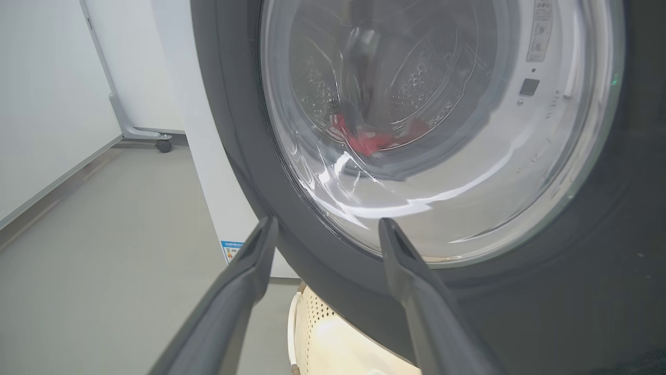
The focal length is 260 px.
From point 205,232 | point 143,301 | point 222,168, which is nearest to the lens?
point 222,168

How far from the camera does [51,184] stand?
714mm

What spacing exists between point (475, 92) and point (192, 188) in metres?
0.811

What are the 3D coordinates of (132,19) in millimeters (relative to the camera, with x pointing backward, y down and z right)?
(-703, -484, -585)

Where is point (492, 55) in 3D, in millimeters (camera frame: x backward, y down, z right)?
(-303, -159, 198)

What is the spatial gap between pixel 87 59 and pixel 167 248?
2.135 ft

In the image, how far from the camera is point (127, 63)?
779 mm

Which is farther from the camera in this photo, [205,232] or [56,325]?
[205,232]

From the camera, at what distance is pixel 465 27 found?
1.002 ft

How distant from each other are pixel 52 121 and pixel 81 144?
11.5cm

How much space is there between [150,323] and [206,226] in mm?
260

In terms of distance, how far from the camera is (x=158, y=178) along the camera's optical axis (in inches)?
33.32

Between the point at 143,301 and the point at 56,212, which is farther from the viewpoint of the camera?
the point at 56,212

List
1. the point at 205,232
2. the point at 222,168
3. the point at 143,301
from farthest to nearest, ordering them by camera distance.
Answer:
the point at 205,232 → the point at 143,301 → the point at 222,168

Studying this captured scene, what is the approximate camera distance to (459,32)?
0.311 meters

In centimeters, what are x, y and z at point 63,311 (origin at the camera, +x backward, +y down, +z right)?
(-47.5, 25.5, -54.0)

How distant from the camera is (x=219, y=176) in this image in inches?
15.65

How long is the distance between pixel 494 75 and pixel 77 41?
1.061m

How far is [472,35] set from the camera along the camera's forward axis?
307mm

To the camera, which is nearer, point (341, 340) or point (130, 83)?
point (341, 340)

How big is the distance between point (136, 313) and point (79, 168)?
0.600 metres

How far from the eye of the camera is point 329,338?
1.544ft

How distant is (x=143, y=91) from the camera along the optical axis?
836mm
